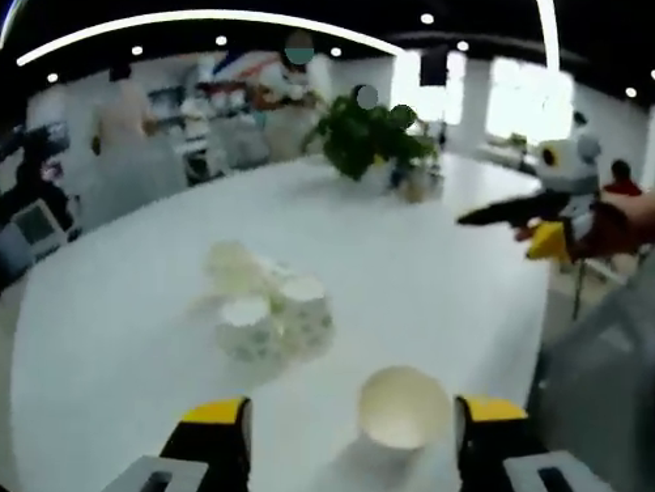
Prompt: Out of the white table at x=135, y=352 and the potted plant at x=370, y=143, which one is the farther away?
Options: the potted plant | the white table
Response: the potted plant

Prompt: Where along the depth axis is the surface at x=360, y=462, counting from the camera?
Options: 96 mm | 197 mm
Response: 197 mm

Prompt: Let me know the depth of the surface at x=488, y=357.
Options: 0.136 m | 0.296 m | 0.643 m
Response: 0.296 m

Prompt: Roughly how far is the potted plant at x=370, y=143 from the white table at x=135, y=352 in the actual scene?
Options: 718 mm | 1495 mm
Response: 718 mm

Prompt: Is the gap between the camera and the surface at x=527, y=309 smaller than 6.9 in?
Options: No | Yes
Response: No

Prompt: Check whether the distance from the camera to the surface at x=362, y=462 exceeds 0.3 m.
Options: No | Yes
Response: No

